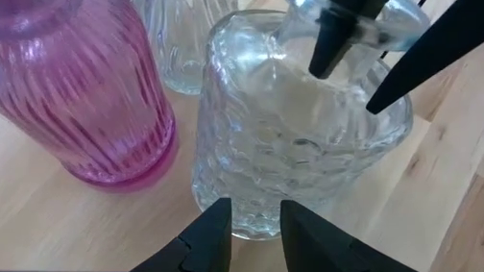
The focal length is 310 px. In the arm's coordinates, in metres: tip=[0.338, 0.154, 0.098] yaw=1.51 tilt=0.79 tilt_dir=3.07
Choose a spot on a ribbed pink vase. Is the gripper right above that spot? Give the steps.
Ribbed pink vase: at (67, 79)
Going straight down, the gripper lands at: (245, 256)
Offset right in the image ≈ -0.063 m
Offset up in the image ≈ 0.035 m
Image right, in the arm's axes = (cos(yaw), sin(yaw)) = (cos(1.51), sin(1.51)) = (0.061, 0.998)
Image up, in the arm's axes = (-sin(yaw), cos(yaw)) = (-0.998, 0.061)
Move = offset right * image right + offset up * image up = -0.063 * (0.061, 0.998) + 0.035 * (-0.998, 0.061) = (-0.039, -0.061) m
New position = tip + move = (0.338, 0.154) + (-0.039, -0.061) = (0.299, 0.093) m
Length of the move = sqrt((-0.039)^2 + (-0.061)^2) = 0.072 m
Lined up (within 0.02 m)? 0.072 >= 0.02, so no
